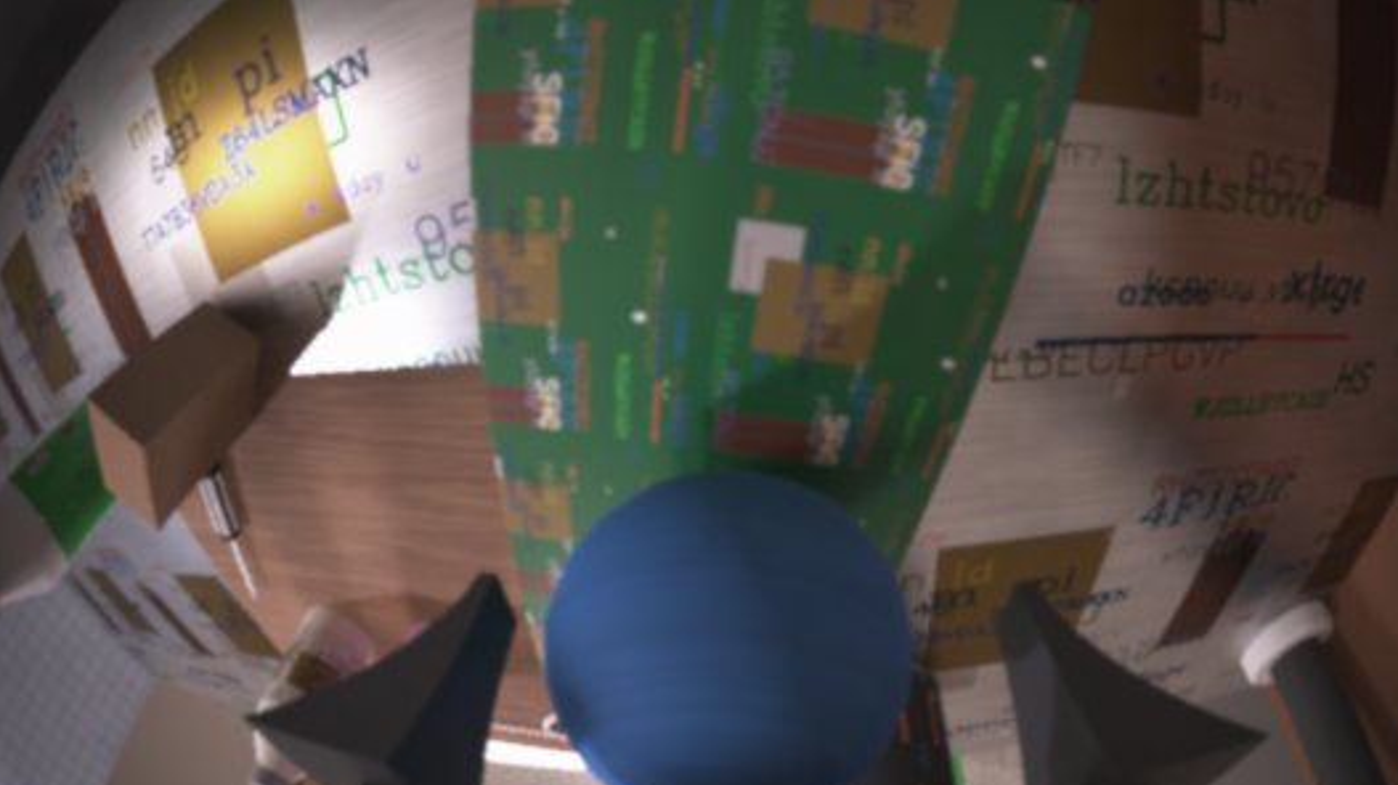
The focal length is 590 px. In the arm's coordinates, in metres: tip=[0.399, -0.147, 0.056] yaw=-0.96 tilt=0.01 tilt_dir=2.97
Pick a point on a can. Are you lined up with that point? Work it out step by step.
Can: pixel (908, 775)
Spot straight below the gripper: (758, 516)
Error right in the picture ~ 0.078 m
Error up in the picture ~ -0.205 m
Picture right, in the arm's axes = (cos(yaw), sin(yaw)) = (cos(-0.96), sin(-0.96)) = (0.574, -0.819)
Picture up, in the arm's axes = (-sin(yaw), cos(yaw)) = (0.819, 0.574)
Move = error right * picture right + error up * picture up = 0.078 * (0.574, -0.819) + (-0.205) * (0.819, 0.574) = (-0.123, -0.182) m
Goal = tip + move = (0.399, -0.147) + (-0.123, -0.182) = (0.276, -0.329) m
Length of the move = sqrt((-0.123)**2 + (-0.182)**2) = 0.220 m
Lined up (within 0.02 m)? 0.220 >= 0.02, so no
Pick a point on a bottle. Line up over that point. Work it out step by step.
Bottle: pixel (306, 669)
Spot straight below the gripper: (758, 516)
Error right in the picture ~ -0.295 m
Error up in the picture ~ -0.196 m
Picture right, in the arm's axes = (cos(yaw), sin(yaw)) = (cos(-0.96), sin(-0.96)) = (0.574, -0.819)
Picture up, in the arm's axes = (-sin(yaw), cos(yaw)) = (0.819, 0.574)
Move = error right * picture right + error up * picture up = -0.295 * (0.574, -0.819) + (-0.196) * (0.819, 0.574) = (-0.330, 0.129) m
Goal = tip + move = (0.399, -0.147) + (-0.330, 0.129) = (0.069, -0.018) m
Length of the move = sqrt((-0.330)**2 + 0.129**2) = 0.354 m
Lined up to begin with (within 0.02 m)? 0.354 >= 0.02, so no
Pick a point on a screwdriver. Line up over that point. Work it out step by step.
Screwdriver: pixel (224, 513)
Spot straight below the gripper: (758, 516)
Error right in the picture ~ -0.328 m
Error up in the picture ~ -0.094 m
Picture right, in the arm's axes = (cos(yaw), sin(yaw)) = (cos(-0.96), sin(-0.96)) = (0.574, -0.819)
Picture up, in the arm's axes = (-sin(yaw), cos(yaw)) = (0.819, 0.574)
Move = error right * picture right + error up * picture up = -0.328 * (0.574, -0.819) + (-0.094) * (0.819, 0.574) = (-0.265, 0.215) m
Goal = tip + move = (0.399, -0.147) + (-0.265, 0.215) = (0.134, 0.068) m
Length of the move = sqrt((-0.265)**2 + 0.215**2) = 0.341 m
Lined up to begin with (within 0.02 m)? 0.341 >= 0.02, so no
